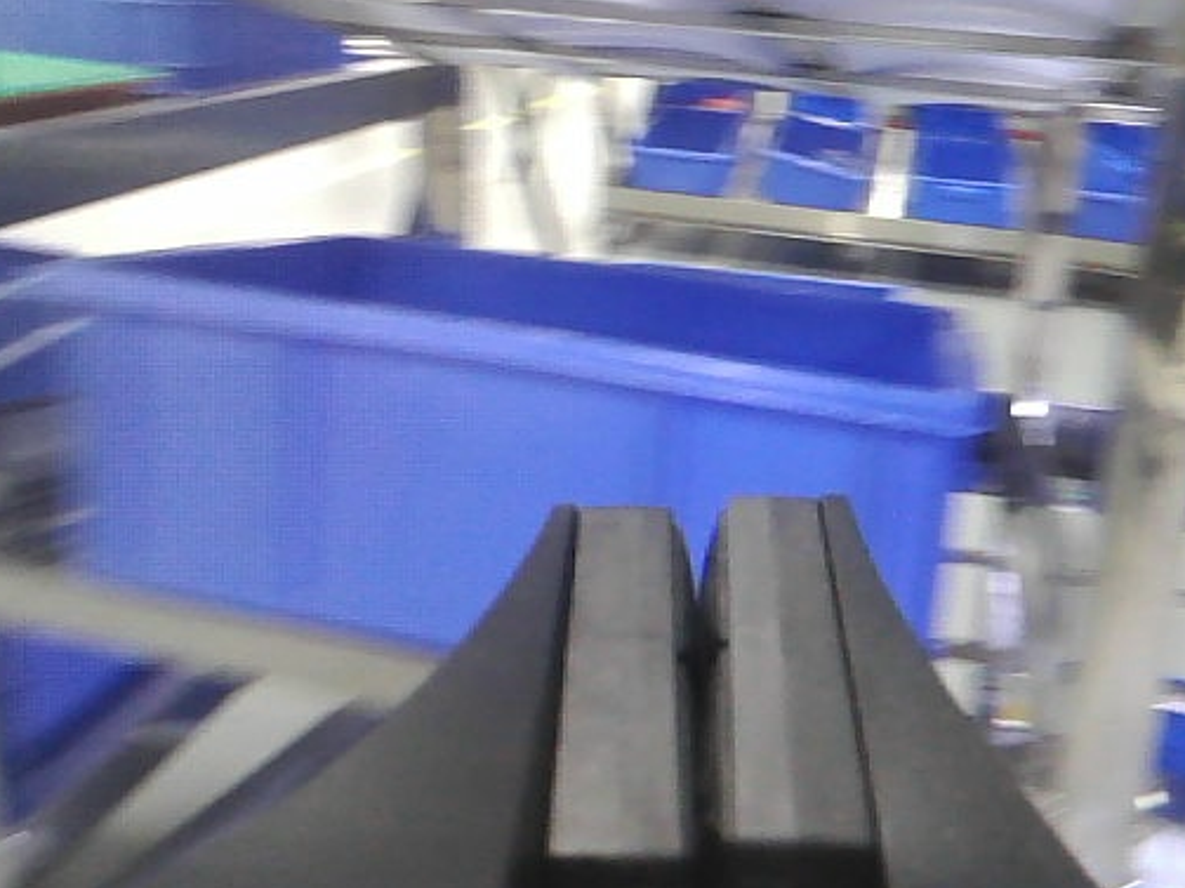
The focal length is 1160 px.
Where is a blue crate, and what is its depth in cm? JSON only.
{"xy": [333, 429], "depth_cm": 56.8}
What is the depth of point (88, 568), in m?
0.619
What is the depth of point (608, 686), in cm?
8.8
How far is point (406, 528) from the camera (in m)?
0.570
